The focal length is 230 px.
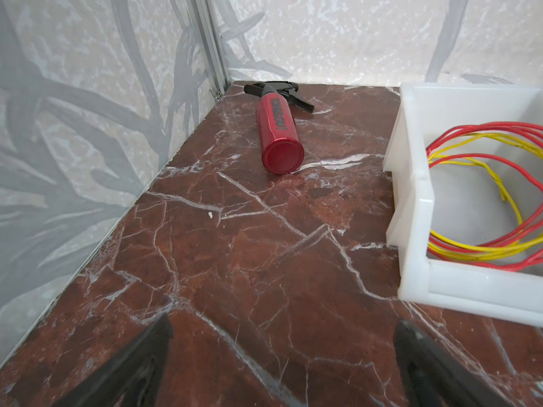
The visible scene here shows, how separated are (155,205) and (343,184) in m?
0.218

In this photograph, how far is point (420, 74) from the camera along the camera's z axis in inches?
14.82

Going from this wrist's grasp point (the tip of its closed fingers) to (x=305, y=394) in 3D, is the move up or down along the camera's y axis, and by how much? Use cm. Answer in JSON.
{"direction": "down", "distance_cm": 6.7}

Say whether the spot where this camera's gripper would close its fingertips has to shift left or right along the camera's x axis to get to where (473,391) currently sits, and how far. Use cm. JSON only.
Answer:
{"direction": "right", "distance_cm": 5.0}

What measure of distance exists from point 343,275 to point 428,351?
0.396 ft

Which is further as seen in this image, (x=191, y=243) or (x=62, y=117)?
(x=62, y=117)

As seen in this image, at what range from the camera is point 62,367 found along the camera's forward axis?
18.0cm

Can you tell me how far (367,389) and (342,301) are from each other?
0.053 metres

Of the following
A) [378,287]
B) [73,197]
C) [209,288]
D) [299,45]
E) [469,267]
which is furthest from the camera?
[299,45]

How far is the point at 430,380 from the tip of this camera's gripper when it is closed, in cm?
5.3

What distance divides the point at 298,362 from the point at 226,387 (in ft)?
0.170

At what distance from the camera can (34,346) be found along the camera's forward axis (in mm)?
193

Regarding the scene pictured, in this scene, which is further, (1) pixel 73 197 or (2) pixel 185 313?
(1) pixel 73 197

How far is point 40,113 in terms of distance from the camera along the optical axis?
23.7 cm

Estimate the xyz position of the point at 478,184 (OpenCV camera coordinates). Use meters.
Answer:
(0.210, -0.018, 0.222)

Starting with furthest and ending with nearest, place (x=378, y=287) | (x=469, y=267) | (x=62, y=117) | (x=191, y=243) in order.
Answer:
1. (x=62, y=117)
2. (x=191, y=243)
3. (x=378, y=287)
4. (x=469, y=267)

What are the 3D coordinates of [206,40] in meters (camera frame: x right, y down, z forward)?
(-0.118, -0.279, 0.422)

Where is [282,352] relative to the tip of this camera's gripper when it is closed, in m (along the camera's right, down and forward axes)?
(0.005, 0.050, 0.071)

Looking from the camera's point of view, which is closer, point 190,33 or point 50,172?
point 50,172

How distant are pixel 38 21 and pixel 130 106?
0.354ft

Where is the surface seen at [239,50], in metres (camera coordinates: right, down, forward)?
(-0.062, -0.276, 0.443)

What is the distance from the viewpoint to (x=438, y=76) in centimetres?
37.1

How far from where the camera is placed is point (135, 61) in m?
0.322

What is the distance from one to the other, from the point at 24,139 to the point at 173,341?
0.230m

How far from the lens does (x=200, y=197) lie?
10.64 inches

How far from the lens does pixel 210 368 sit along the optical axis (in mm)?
166

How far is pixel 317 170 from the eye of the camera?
272 millimetres
